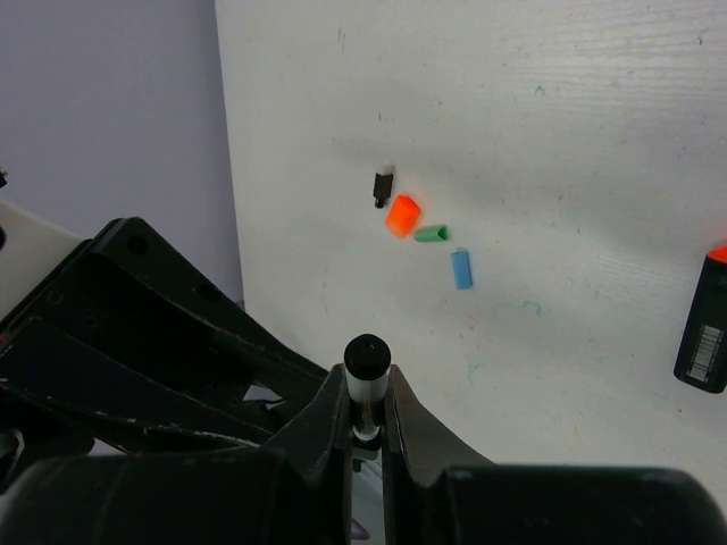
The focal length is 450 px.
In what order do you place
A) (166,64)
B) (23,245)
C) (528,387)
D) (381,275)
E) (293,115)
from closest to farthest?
(23,245), (528,387), (381,275), (293,115), (166,64)

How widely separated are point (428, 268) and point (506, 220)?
0.095m

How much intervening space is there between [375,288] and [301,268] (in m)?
0.154

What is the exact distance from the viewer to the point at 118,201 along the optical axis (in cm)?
64.6

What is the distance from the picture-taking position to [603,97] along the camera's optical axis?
25.3cm

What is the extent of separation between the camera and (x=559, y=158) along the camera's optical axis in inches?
11.09

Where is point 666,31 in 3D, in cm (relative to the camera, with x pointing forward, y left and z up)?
(22.3, -14.8, 12.6)

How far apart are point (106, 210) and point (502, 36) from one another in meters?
0.589

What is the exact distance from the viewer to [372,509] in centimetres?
57.9

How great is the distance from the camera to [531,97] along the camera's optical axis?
28.7 centimetres

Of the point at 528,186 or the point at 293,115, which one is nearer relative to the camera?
the point at 528,186

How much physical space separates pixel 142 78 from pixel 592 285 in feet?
2.088

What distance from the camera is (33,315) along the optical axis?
0.153 metres

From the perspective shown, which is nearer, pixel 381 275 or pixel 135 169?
pixel 381 275

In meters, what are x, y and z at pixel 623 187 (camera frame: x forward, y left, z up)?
(0.256, -0.145, 0.053)

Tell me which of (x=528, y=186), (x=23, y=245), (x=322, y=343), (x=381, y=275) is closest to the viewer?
(x=23, y=245)

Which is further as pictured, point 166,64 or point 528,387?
point 166,64

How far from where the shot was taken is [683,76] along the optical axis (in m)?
0.222

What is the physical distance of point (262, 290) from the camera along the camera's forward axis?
0.705 meters

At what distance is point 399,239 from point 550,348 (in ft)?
0.553

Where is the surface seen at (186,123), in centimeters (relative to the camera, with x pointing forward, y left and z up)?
(67.2, 28.1, 23.7)

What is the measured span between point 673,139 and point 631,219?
4.7 cm

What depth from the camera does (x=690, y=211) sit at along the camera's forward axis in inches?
9.17
